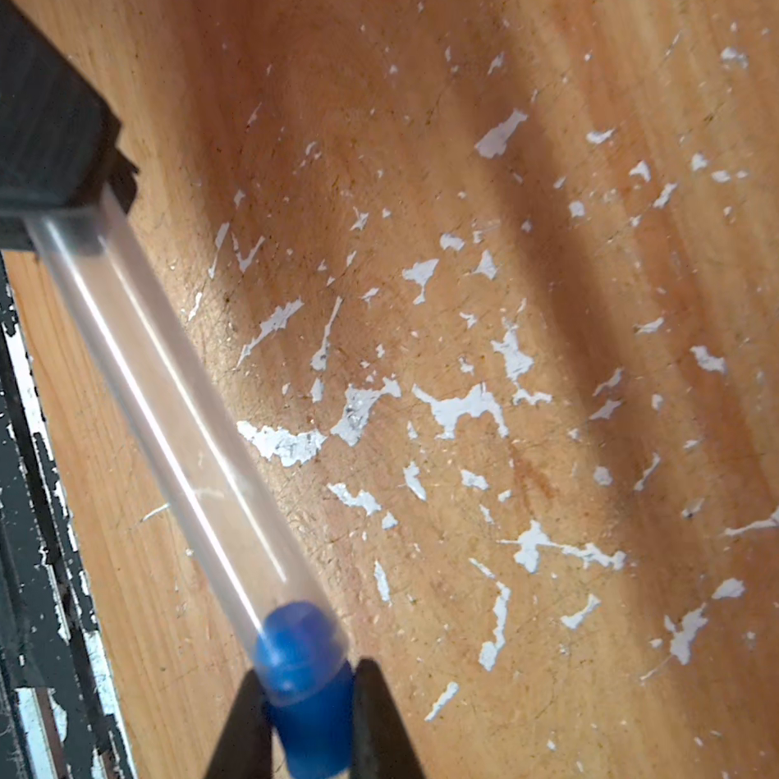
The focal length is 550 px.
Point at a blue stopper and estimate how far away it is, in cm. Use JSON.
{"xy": [304, 671], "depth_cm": 8.1}
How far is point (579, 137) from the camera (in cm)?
19.6
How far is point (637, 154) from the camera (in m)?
0.19
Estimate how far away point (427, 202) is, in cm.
21.2
